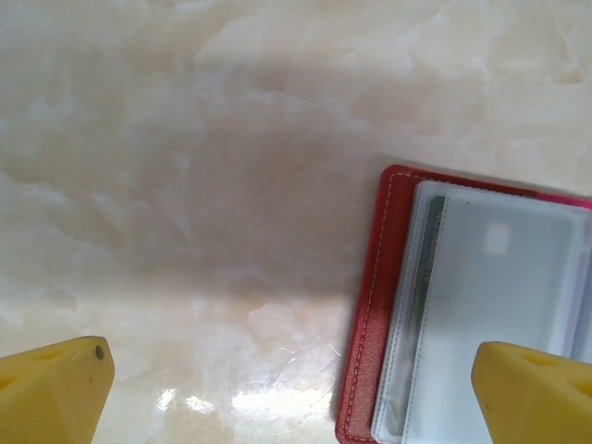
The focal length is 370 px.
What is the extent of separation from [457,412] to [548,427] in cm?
8.2

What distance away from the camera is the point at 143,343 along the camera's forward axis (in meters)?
0.136

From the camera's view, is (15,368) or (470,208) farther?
(470,208)

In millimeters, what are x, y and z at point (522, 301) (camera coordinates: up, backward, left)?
(-29, -139, -90)

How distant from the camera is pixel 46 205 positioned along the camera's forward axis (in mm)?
131

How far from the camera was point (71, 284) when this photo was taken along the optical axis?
0.134 meters

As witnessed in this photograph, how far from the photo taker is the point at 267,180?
13.3 centimetres

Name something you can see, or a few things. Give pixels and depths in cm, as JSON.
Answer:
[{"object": "card holder", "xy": [481, 314], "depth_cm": 13.9}]

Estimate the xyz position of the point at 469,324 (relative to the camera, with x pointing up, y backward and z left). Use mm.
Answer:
(-38, -139, -69)

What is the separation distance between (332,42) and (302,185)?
2.07 inches

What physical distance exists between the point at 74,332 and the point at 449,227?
14.5 centimetres

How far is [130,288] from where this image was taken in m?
0.134

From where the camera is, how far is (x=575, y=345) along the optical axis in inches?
5.54

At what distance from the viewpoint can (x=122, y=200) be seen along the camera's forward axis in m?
0.132

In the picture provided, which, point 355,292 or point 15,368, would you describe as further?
point 355,292

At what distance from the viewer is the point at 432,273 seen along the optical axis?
137 mm

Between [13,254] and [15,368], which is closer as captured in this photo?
[15,368]

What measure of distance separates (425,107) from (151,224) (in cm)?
10.9
